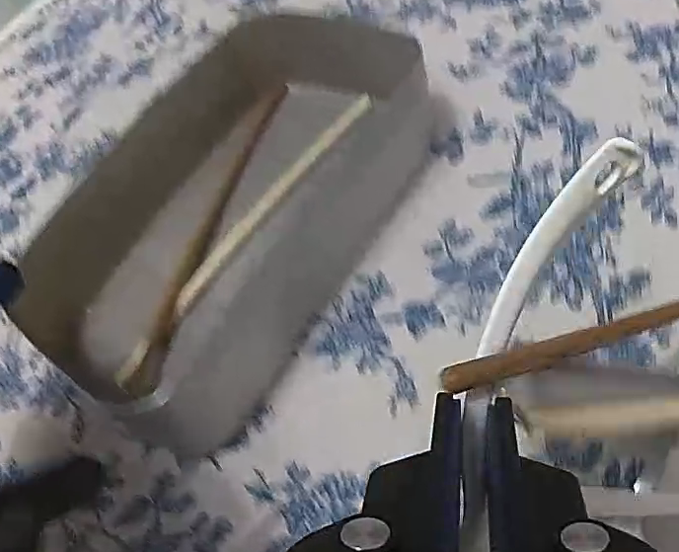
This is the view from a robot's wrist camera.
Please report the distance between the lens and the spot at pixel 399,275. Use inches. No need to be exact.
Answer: Approx. 10 in.
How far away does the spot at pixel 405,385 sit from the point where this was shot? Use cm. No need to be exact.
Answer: Approx. 23 cm.
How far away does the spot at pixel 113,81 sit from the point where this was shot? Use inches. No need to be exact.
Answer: Approx. 16 in.
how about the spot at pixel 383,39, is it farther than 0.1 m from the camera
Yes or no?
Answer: Yes.
